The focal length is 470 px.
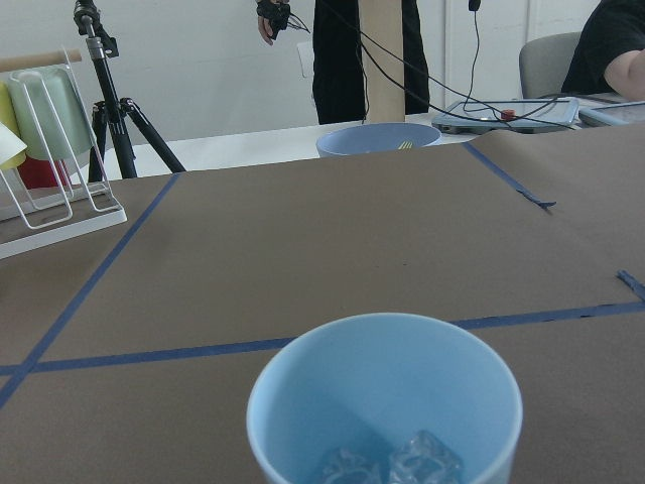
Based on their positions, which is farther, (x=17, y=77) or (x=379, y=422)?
(x=17, y=77)

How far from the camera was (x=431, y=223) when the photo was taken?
43.1cm

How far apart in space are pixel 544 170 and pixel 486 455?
436 mm

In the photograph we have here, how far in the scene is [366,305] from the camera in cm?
32.5

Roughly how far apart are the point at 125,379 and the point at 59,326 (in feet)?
0.311

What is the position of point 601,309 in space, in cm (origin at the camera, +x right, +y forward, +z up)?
(17.6, 29.6, -4.1)

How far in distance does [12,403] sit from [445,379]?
253mm

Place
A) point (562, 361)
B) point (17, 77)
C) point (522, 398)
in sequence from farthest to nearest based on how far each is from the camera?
point (17, 77), point (562, 361), point (522, 398)

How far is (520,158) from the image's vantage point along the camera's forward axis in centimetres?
56.2

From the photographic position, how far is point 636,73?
111.0 cm

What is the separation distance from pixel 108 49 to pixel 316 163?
44.7cm

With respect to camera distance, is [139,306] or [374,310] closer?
[374,310]

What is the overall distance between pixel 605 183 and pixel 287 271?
339mm

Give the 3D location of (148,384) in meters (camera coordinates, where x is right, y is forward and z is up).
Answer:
(-0.102, 0.275, -0.082)

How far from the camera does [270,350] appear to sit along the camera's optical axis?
292 mm

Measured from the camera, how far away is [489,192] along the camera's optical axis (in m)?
0.483

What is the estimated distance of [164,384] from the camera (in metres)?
0.273

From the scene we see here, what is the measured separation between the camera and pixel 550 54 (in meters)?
1.511

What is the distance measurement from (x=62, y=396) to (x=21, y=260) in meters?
0.233

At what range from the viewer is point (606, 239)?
14.67 inches

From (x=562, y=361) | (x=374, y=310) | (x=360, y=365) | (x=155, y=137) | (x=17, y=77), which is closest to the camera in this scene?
(x=360, y=365)

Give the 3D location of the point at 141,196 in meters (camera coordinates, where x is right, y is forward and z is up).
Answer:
(-0.226, 0.583, 0.060)

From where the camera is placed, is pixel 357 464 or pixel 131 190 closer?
pixel 357 464
